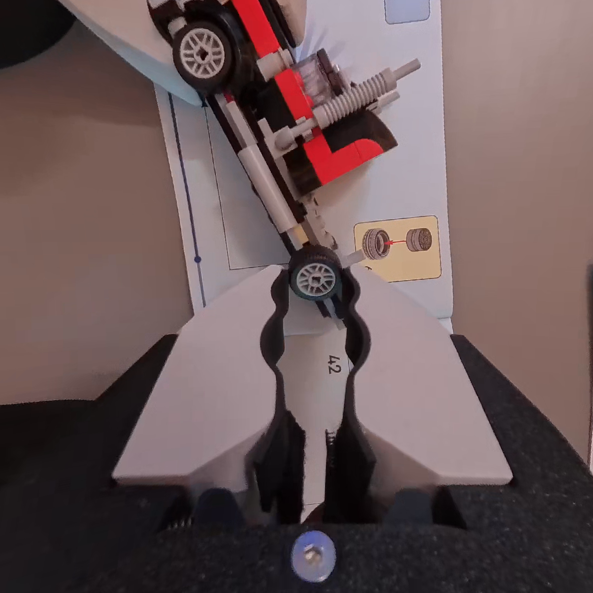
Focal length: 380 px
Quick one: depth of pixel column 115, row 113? 6.9 inches or so.
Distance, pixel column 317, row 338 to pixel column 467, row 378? Estimated: 4.5 inches.
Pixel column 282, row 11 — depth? I'd estimate 5.4 inches.
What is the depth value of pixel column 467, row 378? Around 3.2 inches.
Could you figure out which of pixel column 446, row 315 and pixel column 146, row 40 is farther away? The more distant is pixel column 446, row 315.
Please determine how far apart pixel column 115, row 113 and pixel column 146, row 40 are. Best guess: 2.0 inches.
